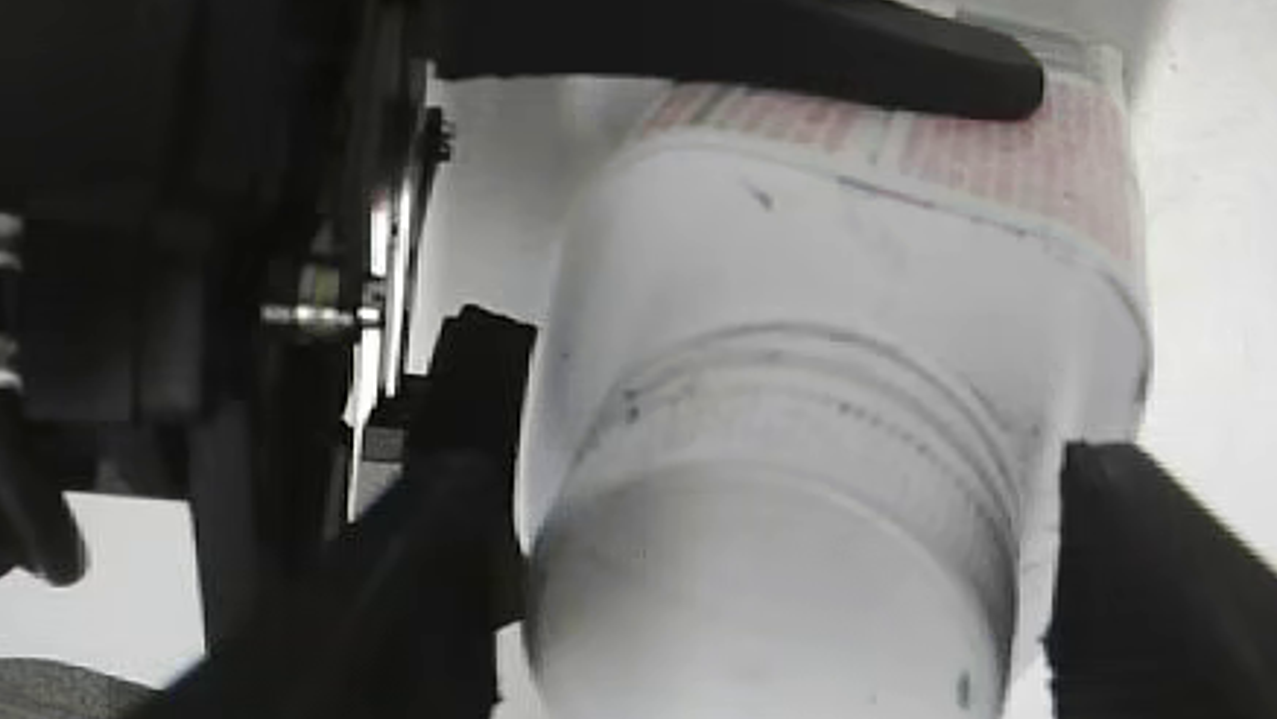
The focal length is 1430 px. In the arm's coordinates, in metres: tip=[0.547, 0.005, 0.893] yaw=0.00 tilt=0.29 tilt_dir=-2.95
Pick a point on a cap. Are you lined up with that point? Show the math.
Cap: pixel (769, 629)
Where the gripper would land: (776, 553)
Gap right in the image ≈ 0.003 m
Gap up in the image ≈ 0.006 m (as if seen from straight overhead; perspective puts the point's pixel below the landing spot)
Image right, in the arm's axes = (cos(yaw), sin(yaw)) = (cos(0.00), sin(0.00)) = (1.000, 0.000)
Image up, in the arm's axes = (-sin(yaw), cos(yaw)) = (0.000, 1.000)
Move = gap right × image right + gap up × image up = 0.003 × (1.000, 0.000) + 0.006 × (0.000, 1.000) = (0.003, 0.006) m
New position = tip + move = (0.547, 0.005) + (0.003, 0.006) = (0.550, 0.011) m
Distance to move = √(0.003² + 0.006²) = 0.007 m
Lined up (within 0.02 m)? 0.007 < 0.02, so yes
